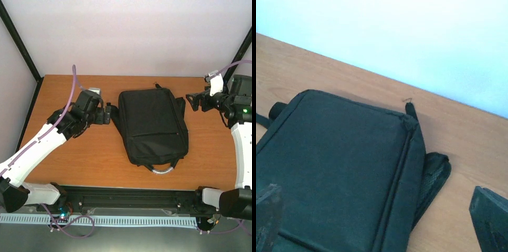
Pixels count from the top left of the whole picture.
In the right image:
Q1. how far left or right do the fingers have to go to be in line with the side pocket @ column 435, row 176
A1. Around 11.6 centimeters to the right.

